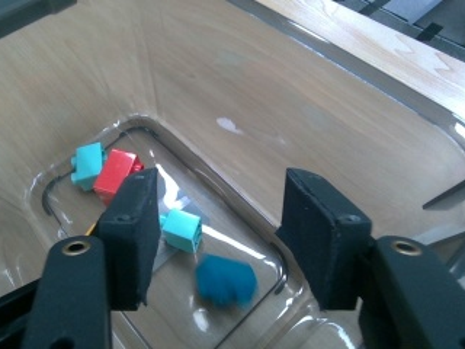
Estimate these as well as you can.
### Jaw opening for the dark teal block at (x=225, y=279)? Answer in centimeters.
around 3.9 cm

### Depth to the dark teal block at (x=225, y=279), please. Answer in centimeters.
around 19.7 cm

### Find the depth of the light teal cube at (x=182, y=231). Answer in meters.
around 0.182 m

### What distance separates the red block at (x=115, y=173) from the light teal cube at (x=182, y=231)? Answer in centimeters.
around 6.1 cm

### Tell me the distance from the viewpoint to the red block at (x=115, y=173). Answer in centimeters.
around 20.7 cm

